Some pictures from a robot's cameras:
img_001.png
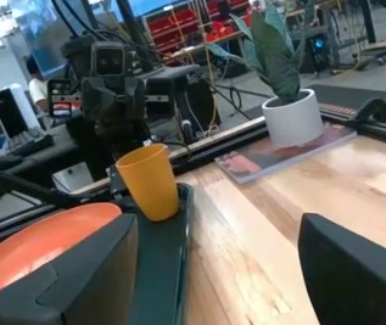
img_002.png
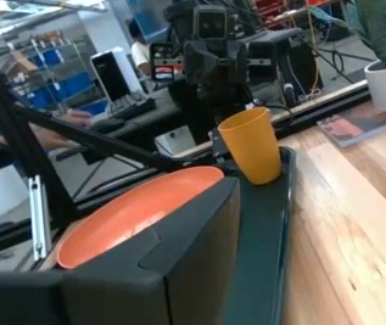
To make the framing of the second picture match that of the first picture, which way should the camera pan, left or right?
Right.
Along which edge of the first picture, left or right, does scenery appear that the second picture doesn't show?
Right.
